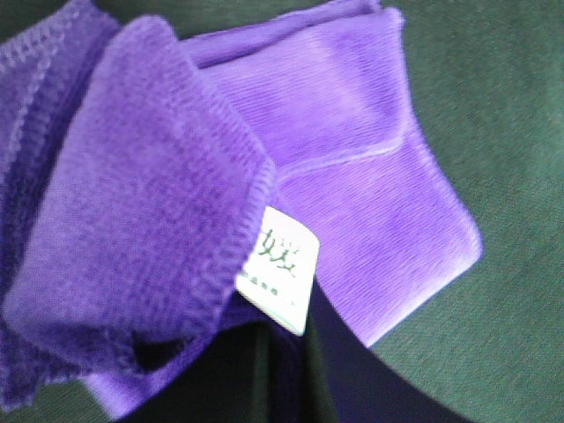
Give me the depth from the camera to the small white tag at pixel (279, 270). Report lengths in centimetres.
Approximately 8.9 centimetres
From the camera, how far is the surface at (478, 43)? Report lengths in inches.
Approximately 8.6 inches
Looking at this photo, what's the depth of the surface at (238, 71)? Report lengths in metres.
Approximately 0.163 metres
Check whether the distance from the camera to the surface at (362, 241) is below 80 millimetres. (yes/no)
No
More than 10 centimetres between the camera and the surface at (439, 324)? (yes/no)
Yes
